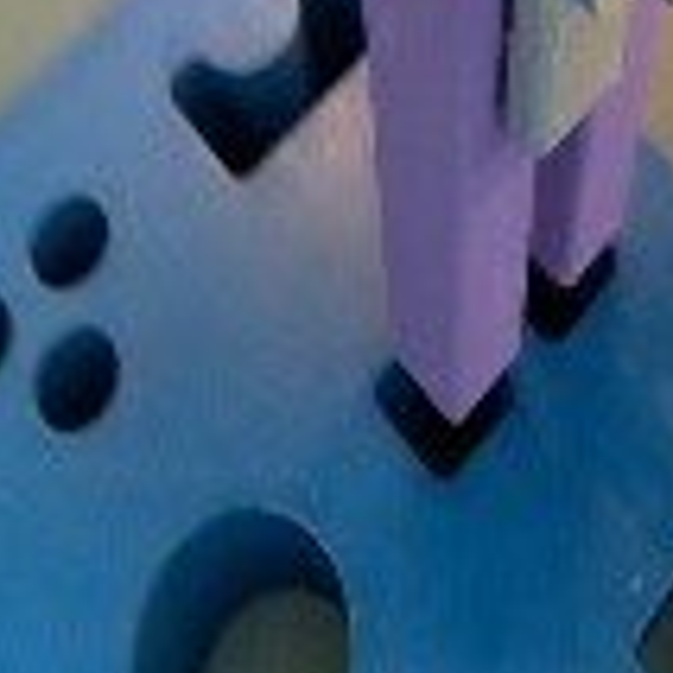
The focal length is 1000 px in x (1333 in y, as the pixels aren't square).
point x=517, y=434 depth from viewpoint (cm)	20
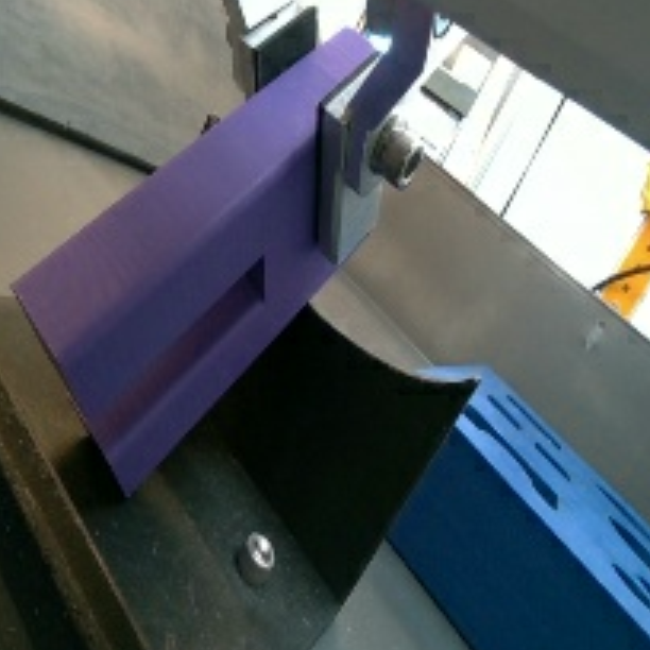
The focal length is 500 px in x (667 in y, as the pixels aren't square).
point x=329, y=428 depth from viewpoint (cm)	16
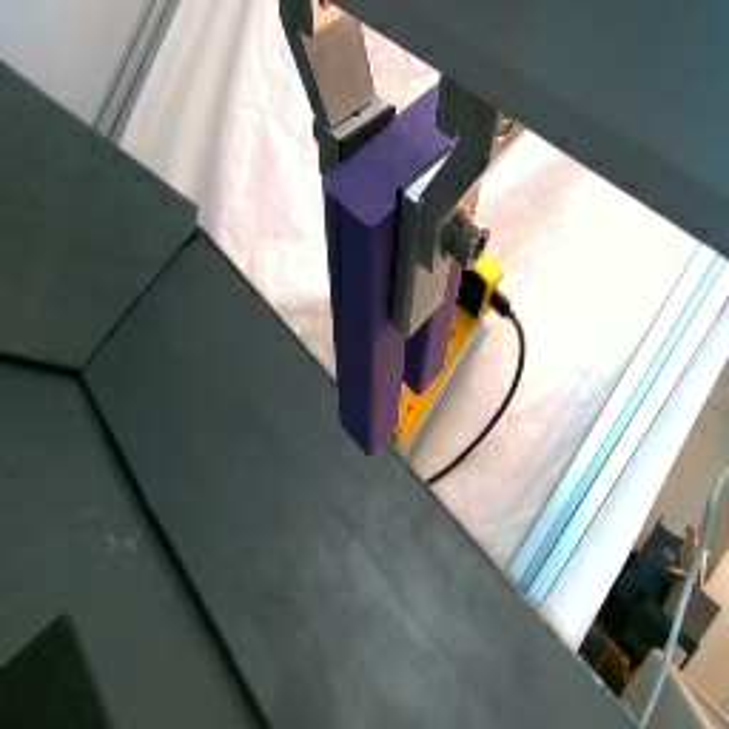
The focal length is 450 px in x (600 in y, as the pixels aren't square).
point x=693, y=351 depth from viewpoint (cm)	41
